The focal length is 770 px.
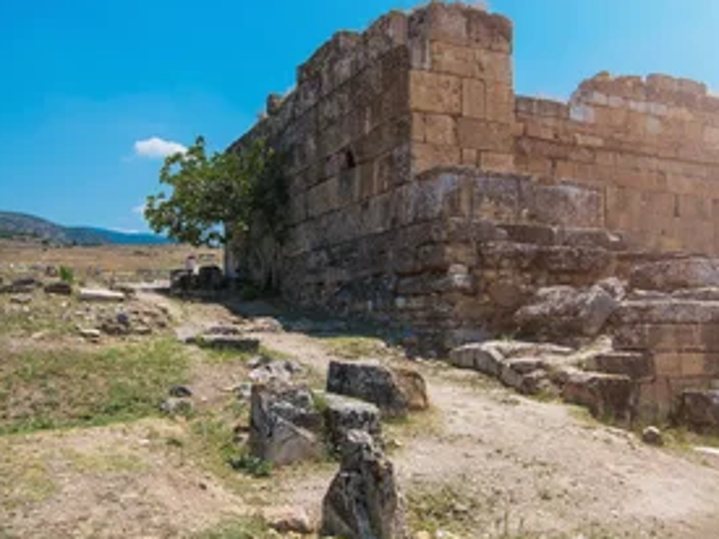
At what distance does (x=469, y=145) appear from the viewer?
38.6 feet

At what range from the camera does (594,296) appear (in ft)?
29.5

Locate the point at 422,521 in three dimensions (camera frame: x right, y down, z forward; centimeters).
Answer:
(36, 147, 455)

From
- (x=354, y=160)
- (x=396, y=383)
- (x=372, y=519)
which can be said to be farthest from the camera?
(x=354, y=160)

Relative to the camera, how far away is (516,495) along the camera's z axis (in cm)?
511

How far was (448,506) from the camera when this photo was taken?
15.7 feet

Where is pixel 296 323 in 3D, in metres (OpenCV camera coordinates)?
(-1.00, 0.83, 12.01)

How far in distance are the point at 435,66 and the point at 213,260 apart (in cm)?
2785

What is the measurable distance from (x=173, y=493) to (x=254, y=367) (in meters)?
3.36

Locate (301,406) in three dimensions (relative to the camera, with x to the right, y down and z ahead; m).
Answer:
(-0.42, 0.98, 5.49)

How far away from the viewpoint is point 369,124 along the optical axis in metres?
12.2

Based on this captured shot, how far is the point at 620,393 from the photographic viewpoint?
300 inches

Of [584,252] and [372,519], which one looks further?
[584,252]

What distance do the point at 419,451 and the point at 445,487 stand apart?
0.69 metres

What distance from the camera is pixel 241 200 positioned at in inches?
608

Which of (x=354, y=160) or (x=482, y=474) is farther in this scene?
(x=354, y=160)

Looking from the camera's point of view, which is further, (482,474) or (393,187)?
(393,187)

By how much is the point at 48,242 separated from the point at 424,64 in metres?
61.6

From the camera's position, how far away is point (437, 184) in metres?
10.2

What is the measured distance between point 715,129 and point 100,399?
1379 centimetres

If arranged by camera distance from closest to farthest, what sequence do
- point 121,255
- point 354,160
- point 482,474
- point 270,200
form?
1. point 482,474
2. point 354,160
3. point 270,200
4. point 121,255

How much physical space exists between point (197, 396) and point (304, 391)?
182cm

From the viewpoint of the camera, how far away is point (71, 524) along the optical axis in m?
3.94
